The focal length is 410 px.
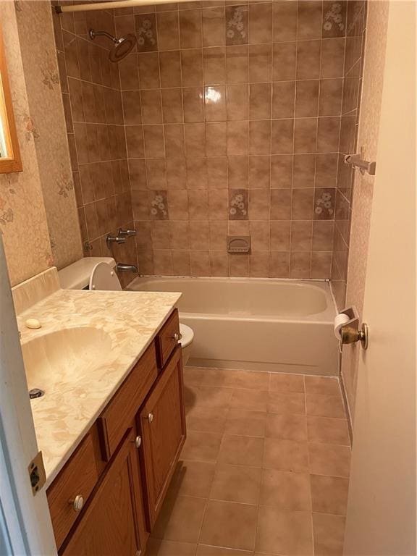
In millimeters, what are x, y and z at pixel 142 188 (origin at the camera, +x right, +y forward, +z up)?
(-515, 3219, 702)

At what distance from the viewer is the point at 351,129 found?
2.35 m

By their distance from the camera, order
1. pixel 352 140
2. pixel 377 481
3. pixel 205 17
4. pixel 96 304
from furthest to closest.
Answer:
1. pixel 205 17
2. pixel 352 140
3. pixel 96 304
4. pixel 377 481

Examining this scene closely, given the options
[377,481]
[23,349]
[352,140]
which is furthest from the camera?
[352,140]

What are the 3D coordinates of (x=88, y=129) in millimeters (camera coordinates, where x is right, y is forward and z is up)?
(-730, 2498, 907)

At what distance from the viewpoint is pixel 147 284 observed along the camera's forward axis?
10.9ft

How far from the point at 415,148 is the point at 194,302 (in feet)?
9.23

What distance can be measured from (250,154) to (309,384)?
1656 millimetres

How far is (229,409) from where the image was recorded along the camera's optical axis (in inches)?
90.9

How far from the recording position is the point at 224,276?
3330 mm

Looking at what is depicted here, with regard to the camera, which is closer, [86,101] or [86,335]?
[86,335]

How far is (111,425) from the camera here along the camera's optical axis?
3.43 ft

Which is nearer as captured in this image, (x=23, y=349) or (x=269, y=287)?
(x=23, y=349)

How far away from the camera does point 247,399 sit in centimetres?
240

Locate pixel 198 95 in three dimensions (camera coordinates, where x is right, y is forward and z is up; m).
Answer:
(-0.07, 2.93, 1.31)

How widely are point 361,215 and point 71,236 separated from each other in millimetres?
1468

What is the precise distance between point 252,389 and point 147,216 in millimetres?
1603

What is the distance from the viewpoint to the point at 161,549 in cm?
151

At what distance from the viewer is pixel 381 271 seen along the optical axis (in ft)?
2.73

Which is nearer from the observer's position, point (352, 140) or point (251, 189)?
point (352, 140)

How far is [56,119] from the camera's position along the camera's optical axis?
202cm

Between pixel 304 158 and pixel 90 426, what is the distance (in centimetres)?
252

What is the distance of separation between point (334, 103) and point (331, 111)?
5 centimetres
